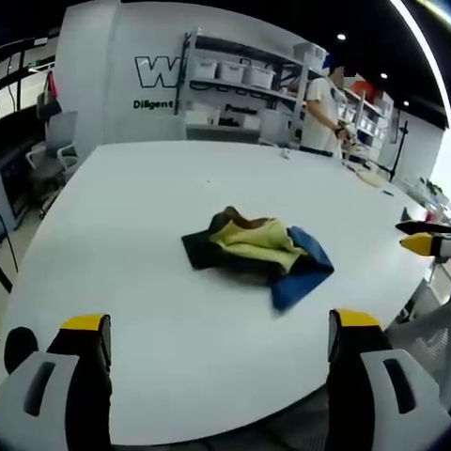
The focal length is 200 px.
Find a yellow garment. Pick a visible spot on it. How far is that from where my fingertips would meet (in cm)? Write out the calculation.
Where the fingertips would meet: pixel (213, 302), depth: about 12.4 cm
Yellow garment: pixel (268, 243), depth: about 32.9 cm
Ahead = object depth - fingertip depth = 32.9 - 12.4 = 20.5 cm
Right of the fingertips: about 8.8 cm
Down from the fingertips: about -2.0 cm
Total distance = sqrt(ahead^2 + right^2 + down^2) = sqrt(20.5^2 + 8.8^2 + (-2.0)^2) = 22.4 cm
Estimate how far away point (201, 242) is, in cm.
37.1
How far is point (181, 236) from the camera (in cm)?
39.0
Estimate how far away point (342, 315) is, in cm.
8.5
